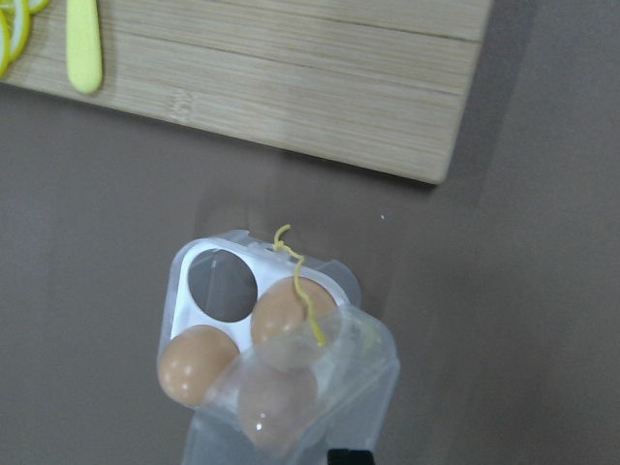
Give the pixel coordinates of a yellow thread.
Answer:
[295, 271]

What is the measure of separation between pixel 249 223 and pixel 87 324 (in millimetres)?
153

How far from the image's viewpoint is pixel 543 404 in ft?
0.758

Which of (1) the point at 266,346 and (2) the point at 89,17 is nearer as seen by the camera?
(1) the point at 266,346

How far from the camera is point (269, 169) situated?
253 mm

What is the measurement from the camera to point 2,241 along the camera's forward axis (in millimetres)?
330

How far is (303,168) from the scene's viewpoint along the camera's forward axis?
247 mm

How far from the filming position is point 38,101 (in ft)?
0.966

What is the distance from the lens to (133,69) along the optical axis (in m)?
0.249

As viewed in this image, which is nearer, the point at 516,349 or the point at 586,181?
the point at 586,181

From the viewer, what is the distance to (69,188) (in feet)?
0.987

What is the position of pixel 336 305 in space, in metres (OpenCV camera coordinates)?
(0.012, 0.036, 0.217)

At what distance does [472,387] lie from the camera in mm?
241

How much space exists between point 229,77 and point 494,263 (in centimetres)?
16.5

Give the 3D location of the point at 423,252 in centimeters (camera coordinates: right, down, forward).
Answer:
(5.9, 1.1, 23.5)

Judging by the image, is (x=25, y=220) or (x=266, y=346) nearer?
(x=266, y=346)

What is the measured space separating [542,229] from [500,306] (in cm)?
4.4

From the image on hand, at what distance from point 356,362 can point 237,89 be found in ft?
0.486
